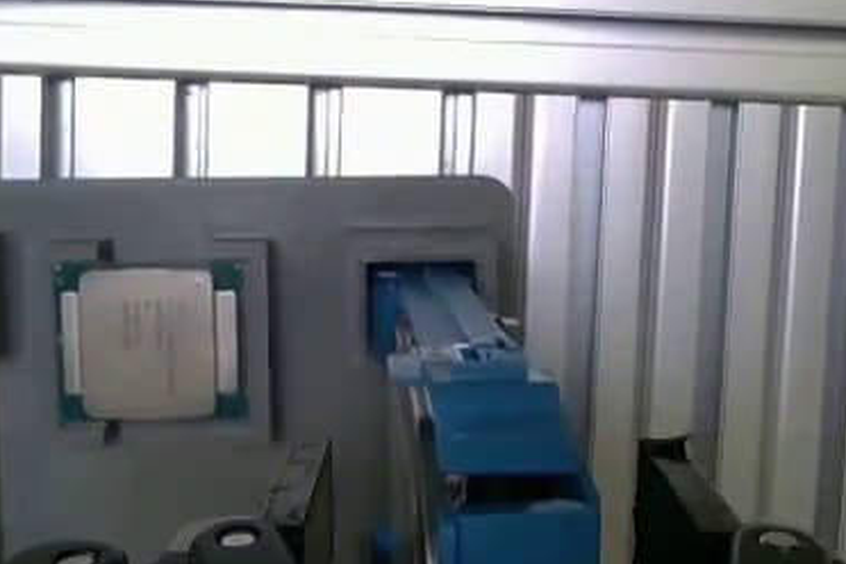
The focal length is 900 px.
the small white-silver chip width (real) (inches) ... 1.5
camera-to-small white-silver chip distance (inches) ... 9.8
